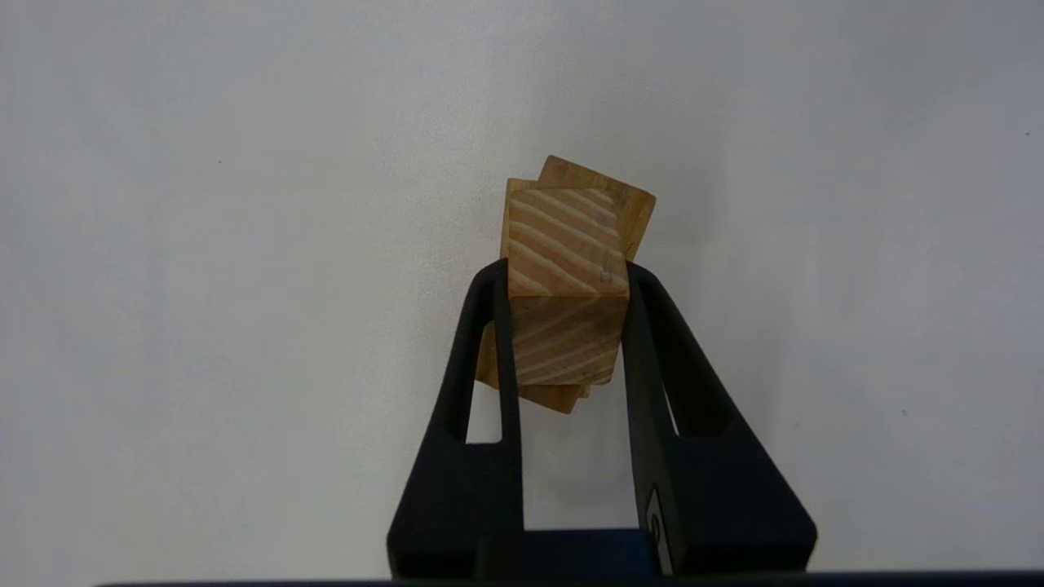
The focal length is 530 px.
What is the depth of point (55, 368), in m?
0.167
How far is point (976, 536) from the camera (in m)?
0.182
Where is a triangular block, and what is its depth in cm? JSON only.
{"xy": [568, 270], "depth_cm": 11.6}
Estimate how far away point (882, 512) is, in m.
0.181
